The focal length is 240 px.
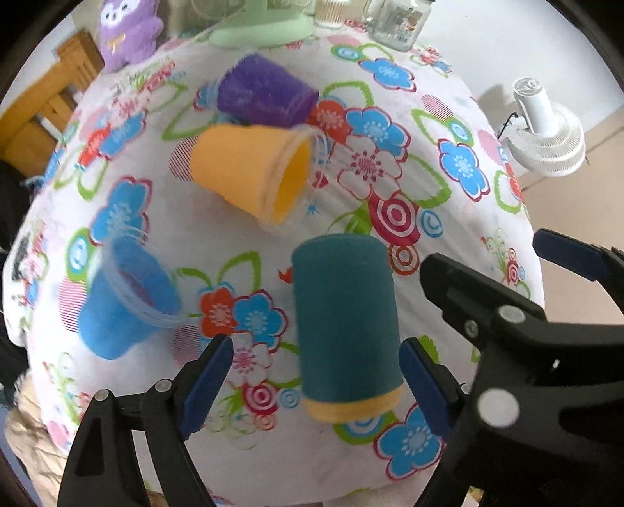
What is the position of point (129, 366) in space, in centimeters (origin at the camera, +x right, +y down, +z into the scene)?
(-16.1, 8.3, 15.1)

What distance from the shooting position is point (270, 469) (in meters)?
0.151

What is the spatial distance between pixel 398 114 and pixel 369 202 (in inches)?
5.34

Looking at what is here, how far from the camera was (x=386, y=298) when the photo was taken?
13.6 cm

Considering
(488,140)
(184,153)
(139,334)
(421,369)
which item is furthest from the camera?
(488,140)

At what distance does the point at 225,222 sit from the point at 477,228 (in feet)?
0.808

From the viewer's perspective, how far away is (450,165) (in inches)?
8.64

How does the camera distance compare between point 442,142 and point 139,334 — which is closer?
point 139,334

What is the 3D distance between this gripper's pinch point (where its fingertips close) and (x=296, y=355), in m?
0.051

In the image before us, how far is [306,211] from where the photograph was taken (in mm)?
189

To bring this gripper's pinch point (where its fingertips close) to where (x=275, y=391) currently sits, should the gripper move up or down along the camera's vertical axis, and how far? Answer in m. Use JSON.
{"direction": "down", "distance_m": 0.056}

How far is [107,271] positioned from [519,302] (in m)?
0.175

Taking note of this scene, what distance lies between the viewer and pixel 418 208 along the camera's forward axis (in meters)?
0.201

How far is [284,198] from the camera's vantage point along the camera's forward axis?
0.580 feet

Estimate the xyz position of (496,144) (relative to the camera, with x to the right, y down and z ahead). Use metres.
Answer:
(0.277, -0.194, 0.246)

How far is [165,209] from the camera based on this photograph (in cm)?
17.7

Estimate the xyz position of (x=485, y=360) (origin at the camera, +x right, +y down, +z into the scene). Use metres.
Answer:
(0.038, 0.020, 0.041)

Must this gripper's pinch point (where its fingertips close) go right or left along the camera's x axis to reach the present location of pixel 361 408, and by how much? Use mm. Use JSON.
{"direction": "right", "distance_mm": 27}

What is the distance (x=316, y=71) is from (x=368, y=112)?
0.313 ft

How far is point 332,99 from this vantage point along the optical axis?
216mm

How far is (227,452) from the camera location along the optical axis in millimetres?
150

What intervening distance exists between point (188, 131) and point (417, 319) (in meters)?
0.285

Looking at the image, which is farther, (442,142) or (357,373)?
(442,142)

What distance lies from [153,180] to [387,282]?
22.2cm

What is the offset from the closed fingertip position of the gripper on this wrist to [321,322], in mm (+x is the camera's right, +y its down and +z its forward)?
(5, -7, 0)

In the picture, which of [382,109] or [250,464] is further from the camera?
[382,109]

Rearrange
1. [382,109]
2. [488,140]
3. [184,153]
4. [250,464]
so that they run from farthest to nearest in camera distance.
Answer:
1. [488,140]
2. [382,109]
3. [184,153]
4. [250,464]
